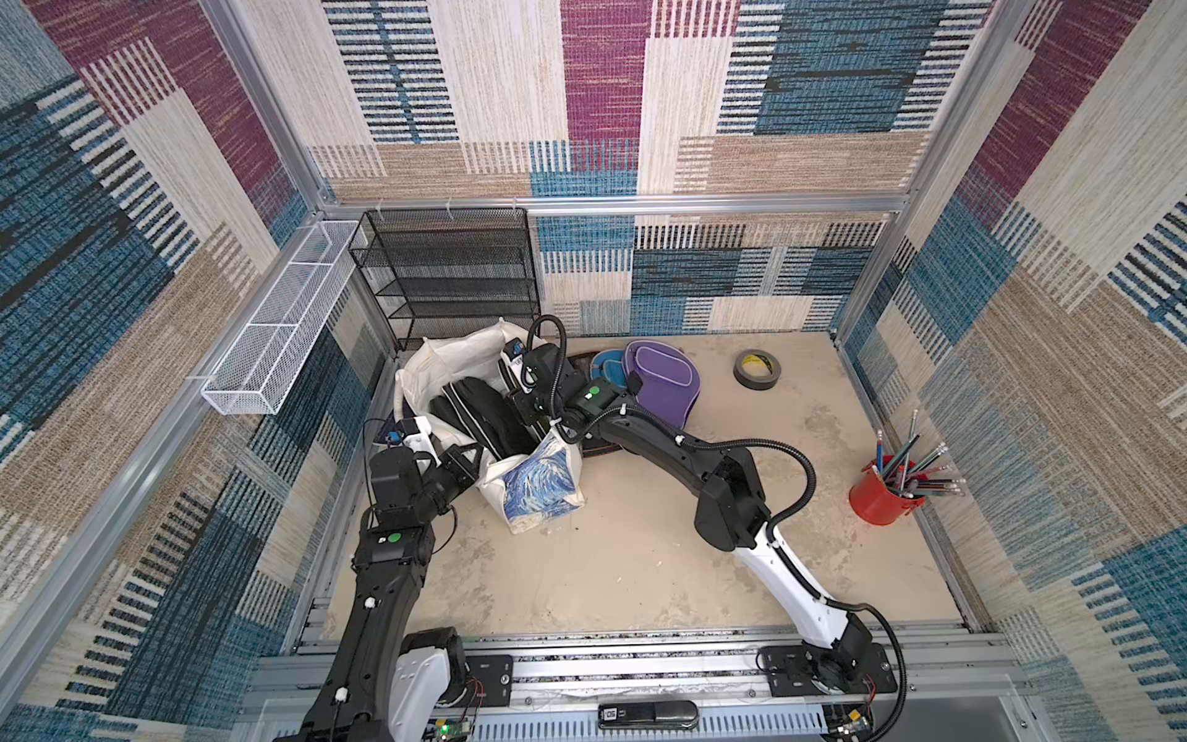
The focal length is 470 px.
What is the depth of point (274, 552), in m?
0.82
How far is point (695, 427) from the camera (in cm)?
106.7
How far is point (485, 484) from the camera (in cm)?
73.7
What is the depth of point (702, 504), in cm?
59.4
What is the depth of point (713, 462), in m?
0.61
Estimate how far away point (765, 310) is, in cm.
121.9
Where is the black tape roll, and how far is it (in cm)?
(753, 370), 115.5 cm
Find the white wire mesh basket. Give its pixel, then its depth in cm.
(258, 373), 71.4 cm
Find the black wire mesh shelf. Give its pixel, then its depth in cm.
(426, 269), 110.0 cm
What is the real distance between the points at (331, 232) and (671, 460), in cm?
80.7
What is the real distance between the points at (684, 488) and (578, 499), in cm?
34.8
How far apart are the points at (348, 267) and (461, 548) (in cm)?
56.5
